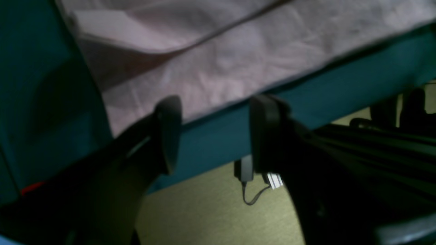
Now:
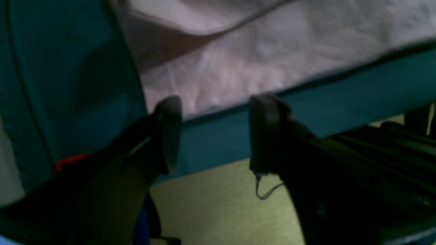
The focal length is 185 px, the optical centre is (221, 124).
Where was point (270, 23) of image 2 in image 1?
[226, 38]
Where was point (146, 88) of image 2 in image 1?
[109, 107]
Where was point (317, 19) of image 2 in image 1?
[268, 33]
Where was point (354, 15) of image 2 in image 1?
[301, 28]
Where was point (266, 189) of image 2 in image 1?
[253, 193]
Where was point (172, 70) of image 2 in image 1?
[134, 88]
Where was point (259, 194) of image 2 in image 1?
[246, 200]
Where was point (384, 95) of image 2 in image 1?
[336, 97]
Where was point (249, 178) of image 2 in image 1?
[235, 184]
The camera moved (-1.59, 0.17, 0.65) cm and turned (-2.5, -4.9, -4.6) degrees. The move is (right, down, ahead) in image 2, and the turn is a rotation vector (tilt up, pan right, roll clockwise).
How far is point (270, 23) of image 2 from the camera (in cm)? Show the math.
Match in image 1: (226, 38)
Lens distortion: small
Without the rotation = (226, 38) rotated by (2.5, 4.9, 4.6) degrees = (250, 29)
Disparity in x = 250 - 270 = -20 px
Pixels from centre = 250 - 221 = 29 px
Depth = (focal length * move right - pixels from centre * move ahead) / disparity = (185 * (-1.59) - 29 * 0.65) / (-20) = (-294.15 - 18.85) / (-20) = -313 / (-20) = 15.7 cm
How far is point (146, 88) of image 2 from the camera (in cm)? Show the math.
Match in image 1: (109, 107)
Lens distortion: small
Without the rotation = (109, 107) rotated by (2.5, 4.9, 4.6) degrees = (131, 92)
Disparity in x = 131 - 146 = -15 px
Pixels from centre = 131 - 221 = -90 px
Depth = (focal length * move right - pixels from centre * move ahead) / disparity = (185 * (-1.59) - (-90) * 0.65) / (-15) = (-294.15 - (-58.5)) / (-15) = -235.65 / (-15) = 15.7 cm
